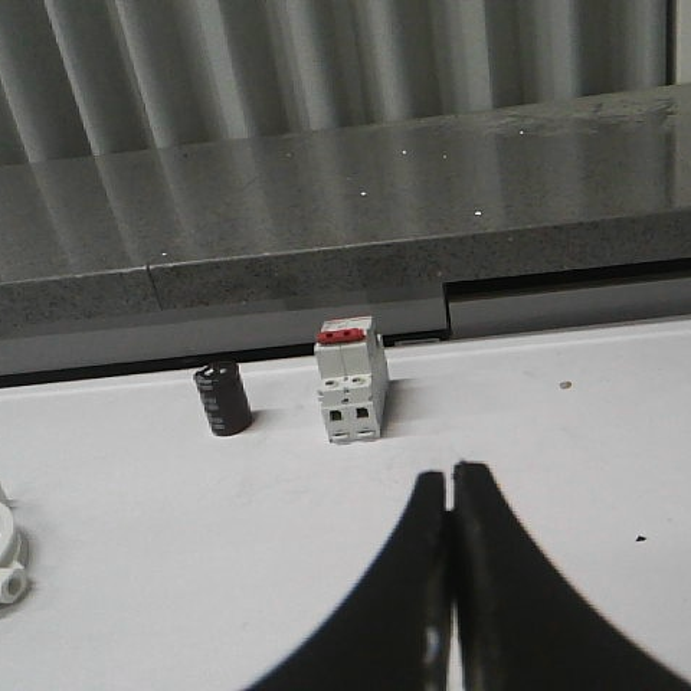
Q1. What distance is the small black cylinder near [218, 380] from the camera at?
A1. 489 mm

